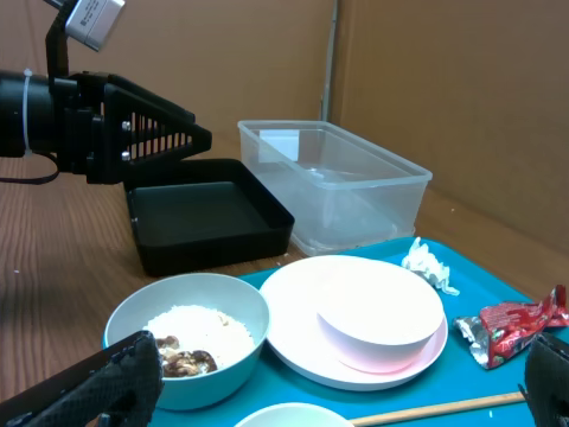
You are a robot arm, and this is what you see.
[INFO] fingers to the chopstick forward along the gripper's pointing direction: 154 mm
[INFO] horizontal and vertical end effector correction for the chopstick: right: 135 mm, down: 203 mm
